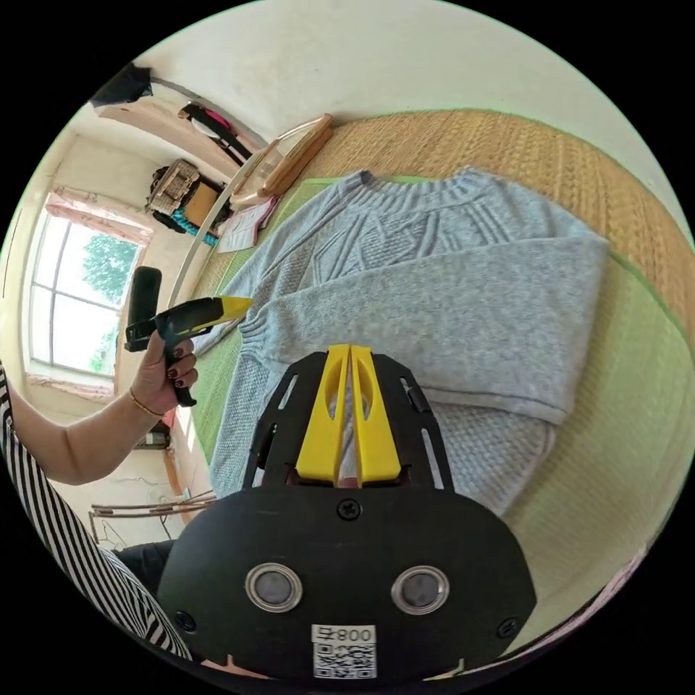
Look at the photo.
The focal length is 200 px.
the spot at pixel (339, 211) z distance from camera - 31.6 centimetres
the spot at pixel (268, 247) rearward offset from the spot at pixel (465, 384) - 23.5 centimetres
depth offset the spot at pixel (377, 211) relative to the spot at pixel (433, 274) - 5.8 centimetres
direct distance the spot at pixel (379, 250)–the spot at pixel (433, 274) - 8.9 centimetres
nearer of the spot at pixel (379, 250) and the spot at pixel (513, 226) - the spot at pixel (513, 226)
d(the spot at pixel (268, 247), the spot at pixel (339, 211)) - 19.7 centimetres
